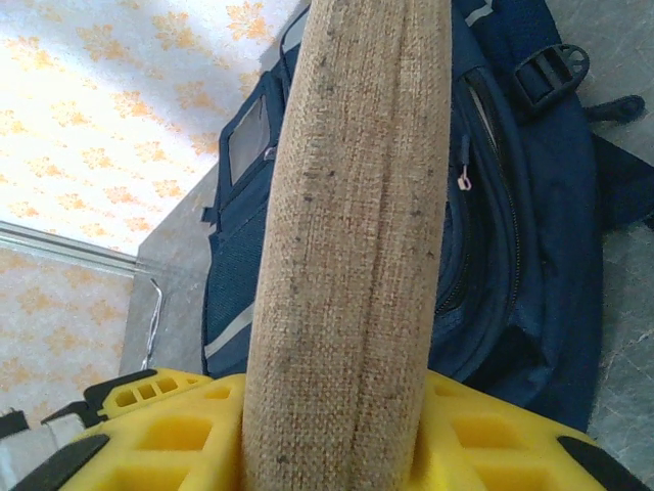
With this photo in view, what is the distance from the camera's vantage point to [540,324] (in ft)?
0.671

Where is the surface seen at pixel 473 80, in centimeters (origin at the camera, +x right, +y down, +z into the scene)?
(8.4, -9.5, 23.3)

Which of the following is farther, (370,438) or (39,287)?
(39,287)

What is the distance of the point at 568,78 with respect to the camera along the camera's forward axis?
23.6 centimetres

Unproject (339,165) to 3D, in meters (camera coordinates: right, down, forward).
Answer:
(0.001, -0.012, 0.064)

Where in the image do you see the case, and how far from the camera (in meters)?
[347,257], 0.063 meters

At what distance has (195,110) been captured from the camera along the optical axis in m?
0.604

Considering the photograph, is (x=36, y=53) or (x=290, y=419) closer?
(x=290, y=419)

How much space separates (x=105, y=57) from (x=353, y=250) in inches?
23.54

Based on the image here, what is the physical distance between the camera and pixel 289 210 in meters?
0.064

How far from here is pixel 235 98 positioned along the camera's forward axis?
1.942 ft

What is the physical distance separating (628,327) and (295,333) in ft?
0.718

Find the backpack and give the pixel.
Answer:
[511, 257]

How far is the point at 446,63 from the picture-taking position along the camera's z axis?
0.068m

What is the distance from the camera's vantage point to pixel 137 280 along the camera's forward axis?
0.831m

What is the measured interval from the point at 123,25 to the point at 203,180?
27.7 centimetres

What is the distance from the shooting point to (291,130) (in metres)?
0.067

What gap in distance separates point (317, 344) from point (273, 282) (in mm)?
12

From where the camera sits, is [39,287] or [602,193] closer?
[602,193]
